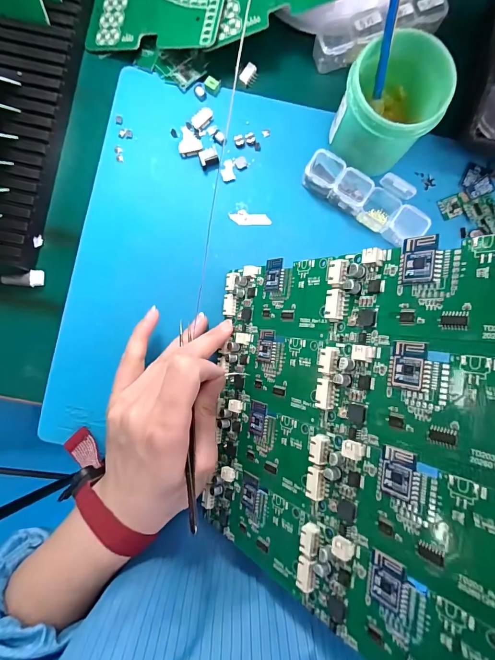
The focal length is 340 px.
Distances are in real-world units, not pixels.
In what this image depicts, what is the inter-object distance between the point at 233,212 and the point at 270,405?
5.98 inches

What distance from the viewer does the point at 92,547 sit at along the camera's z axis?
0.23m

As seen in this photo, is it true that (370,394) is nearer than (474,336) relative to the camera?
No

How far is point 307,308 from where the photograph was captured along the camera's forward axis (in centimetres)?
20.3

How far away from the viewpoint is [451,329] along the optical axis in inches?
5.53

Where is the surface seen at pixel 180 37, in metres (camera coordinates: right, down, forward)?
(-0.048, -0.211, 0.247)

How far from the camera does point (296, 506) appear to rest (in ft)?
0.64

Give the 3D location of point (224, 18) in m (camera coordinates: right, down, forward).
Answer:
(-0.016, -0.223, 0.245)

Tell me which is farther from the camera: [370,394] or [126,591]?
[126,591]

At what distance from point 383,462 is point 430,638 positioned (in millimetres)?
66

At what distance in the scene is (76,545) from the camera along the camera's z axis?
0.769ft

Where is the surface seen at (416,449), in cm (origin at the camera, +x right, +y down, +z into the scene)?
(7.2, 5.1, 14.7)

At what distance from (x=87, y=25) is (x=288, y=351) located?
303mm

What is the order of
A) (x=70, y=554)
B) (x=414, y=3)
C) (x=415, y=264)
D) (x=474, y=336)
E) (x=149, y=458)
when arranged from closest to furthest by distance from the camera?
1. (x=474, y=336)
2. (x=415, y=264)
3. (x=149, y=458)
4. (x=70, y=554)
5. (x=414, y=3)

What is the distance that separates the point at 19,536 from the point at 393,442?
0.965ft

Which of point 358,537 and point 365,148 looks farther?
point 365,148

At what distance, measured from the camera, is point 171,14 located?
0.25m

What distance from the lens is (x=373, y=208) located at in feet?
0.89

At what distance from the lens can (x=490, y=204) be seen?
0.885 ft

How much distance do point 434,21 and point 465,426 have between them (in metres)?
0.31

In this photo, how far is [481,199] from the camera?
0.887ft

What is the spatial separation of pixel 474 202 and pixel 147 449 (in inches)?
11.83

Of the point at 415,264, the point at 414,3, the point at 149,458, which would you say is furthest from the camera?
the point at 414,3
